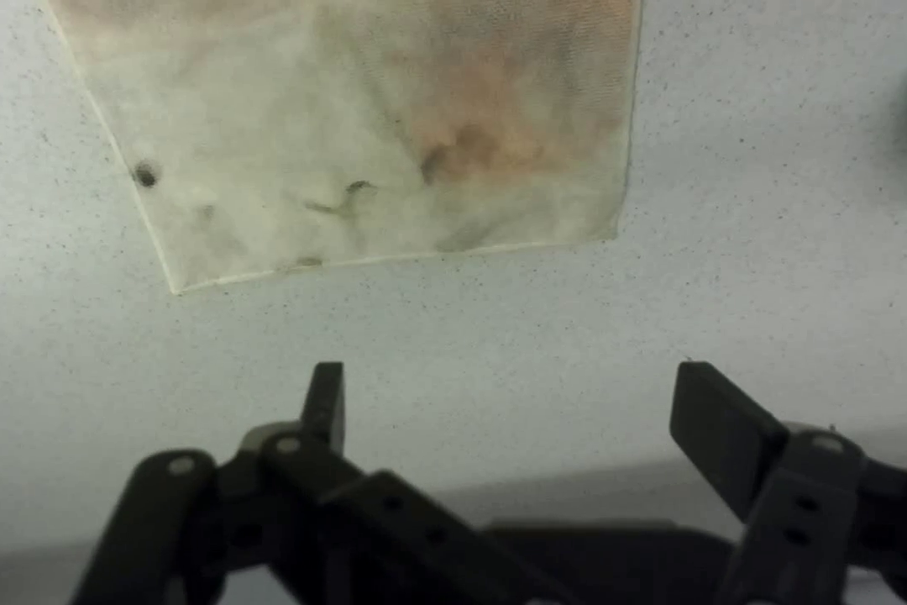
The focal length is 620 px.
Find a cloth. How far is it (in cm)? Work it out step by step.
Pixel: (348, 131)
Opposite edges: (117, 146), (627, 146)
Span in the image = 627 - 117 = 510 px
Physical span ≈ 29.4 cm
Depth = focal length · physical span / span in the image = 620 · 29.4 / 510 = 35.7 cm
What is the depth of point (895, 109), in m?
0.347
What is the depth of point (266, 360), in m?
0.470
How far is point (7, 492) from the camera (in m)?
0.572
